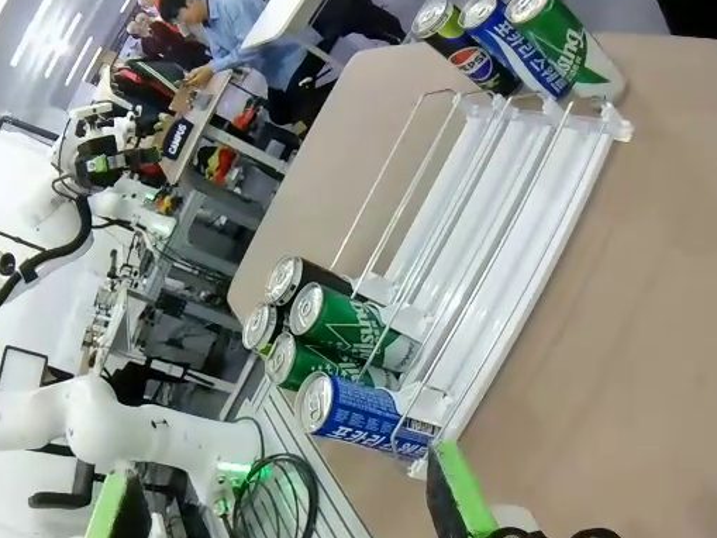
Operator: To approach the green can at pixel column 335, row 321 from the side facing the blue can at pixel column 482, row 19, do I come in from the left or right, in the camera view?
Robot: Right.
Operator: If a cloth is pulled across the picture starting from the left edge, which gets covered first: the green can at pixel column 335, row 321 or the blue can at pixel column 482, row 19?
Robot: The green can.
